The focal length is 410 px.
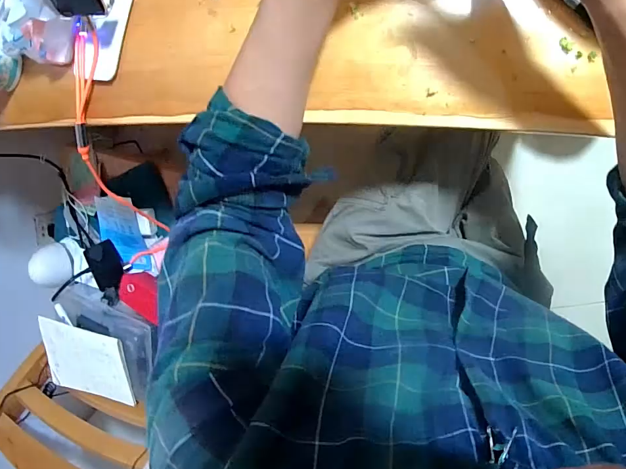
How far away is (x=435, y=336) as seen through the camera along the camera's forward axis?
12.93 inches

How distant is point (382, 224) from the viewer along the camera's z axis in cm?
48.6

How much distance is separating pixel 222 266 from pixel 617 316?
0.337m

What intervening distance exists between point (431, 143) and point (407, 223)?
0.335ft

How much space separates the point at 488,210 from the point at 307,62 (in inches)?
13.36

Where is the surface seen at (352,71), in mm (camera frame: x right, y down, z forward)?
(31, -139, 327)

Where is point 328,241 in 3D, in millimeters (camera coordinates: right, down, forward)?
(21, 9, 553)

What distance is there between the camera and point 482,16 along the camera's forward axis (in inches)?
11.62

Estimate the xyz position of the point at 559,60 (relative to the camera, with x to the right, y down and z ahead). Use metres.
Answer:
(0.218, -0.156, 0.292)

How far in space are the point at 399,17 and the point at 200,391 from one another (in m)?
0.328

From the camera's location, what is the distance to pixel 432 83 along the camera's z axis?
12.45 inches

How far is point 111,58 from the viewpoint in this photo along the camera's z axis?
353 millimetres

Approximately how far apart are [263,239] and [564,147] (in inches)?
39.01

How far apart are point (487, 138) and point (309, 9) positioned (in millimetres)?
323

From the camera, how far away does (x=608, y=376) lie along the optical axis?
24.8cm

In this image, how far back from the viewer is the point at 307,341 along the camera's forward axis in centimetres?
29.1

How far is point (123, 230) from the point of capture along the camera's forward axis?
2.288 ft

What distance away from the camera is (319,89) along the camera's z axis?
33.5cm
